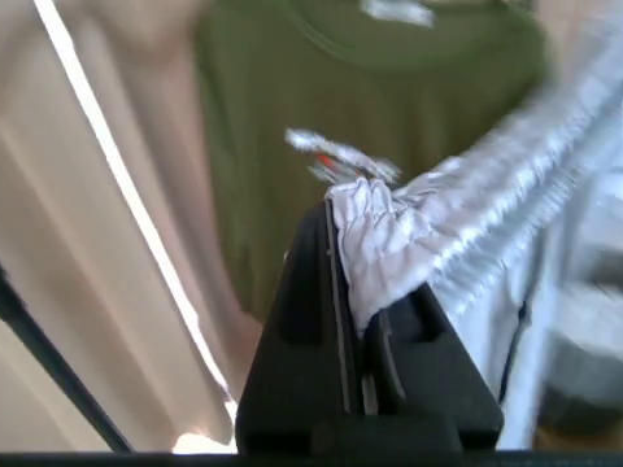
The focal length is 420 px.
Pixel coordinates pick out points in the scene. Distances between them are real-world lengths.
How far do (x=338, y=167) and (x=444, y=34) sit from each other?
20.1 centimetres

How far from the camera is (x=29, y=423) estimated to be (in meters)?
0.745

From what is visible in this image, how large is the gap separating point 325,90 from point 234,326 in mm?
524

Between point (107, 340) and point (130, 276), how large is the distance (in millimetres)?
158

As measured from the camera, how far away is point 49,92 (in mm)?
494

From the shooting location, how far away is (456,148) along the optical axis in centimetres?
45.3

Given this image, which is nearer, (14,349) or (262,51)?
(262,51)

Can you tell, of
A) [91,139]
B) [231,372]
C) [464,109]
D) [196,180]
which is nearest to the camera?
[464,109]

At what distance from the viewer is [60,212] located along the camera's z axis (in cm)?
59.9

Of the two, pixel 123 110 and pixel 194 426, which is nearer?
pixel 123 110

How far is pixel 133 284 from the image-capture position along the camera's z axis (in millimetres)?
684

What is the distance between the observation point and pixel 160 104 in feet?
1.931

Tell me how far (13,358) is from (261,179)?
503 millimetres

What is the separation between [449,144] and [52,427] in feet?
2.780

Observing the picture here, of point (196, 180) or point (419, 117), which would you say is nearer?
point (419, 117)

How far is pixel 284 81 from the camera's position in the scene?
1.630 feet

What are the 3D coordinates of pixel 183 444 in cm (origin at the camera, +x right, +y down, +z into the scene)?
(-30.7, 50.5, 101.1)

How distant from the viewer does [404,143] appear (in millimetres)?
479

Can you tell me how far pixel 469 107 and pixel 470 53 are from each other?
0.165ft

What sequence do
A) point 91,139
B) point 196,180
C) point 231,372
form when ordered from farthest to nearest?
point 231,372, point 196,180, point 91,139

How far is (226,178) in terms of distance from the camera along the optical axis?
2.051 feet

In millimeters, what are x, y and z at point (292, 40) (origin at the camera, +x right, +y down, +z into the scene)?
(-21, -212, 464)

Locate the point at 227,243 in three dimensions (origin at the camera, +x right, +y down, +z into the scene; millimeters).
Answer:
(-140, 15, 706)
